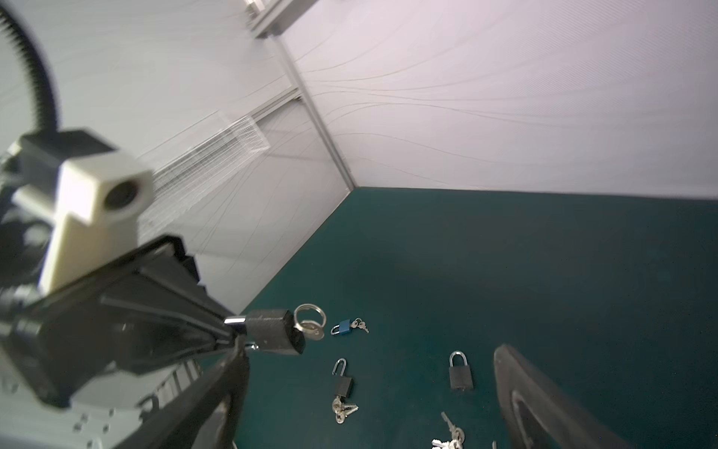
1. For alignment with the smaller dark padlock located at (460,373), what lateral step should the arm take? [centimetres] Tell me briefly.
Should be 13.2 centimetres to the right.
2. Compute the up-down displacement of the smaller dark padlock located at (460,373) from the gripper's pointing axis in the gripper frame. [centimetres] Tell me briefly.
Approximately 27.5 centimetres down.
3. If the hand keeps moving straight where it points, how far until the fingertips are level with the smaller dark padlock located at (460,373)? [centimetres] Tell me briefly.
Close to 17.4 centimetres.
